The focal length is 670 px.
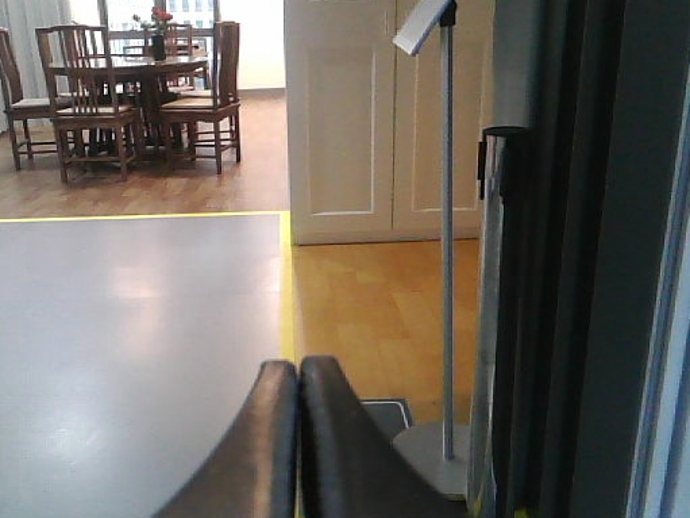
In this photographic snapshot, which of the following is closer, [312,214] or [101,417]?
[101,417]

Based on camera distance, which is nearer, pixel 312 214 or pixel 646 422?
pixel 646 422

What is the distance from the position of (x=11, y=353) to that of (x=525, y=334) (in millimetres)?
1806

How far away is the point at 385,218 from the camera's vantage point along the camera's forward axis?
10.346ft

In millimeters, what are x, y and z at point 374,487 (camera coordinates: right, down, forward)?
(3, 26, 78)

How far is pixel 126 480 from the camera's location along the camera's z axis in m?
1.602

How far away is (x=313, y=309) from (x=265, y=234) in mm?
910

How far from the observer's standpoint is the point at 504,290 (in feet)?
3.655

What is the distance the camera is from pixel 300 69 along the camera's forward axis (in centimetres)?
288.5

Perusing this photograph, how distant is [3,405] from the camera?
1.927 meters

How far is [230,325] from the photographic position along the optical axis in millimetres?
2384

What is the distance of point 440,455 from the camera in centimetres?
164.3

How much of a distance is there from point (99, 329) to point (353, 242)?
127.5 centimetres

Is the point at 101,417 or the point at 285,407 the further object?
the point at 101,417

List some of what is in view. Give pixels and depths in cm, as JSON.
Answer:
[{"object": "sign stand", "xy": [447, 211], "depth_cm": 131.5}]

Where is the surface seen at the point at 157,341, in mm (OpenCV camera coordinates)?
(-654, 289, 2286)

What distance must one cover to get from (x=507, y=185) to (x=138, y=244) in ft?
8.464

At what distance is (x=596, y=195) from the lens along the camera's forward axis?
441mm
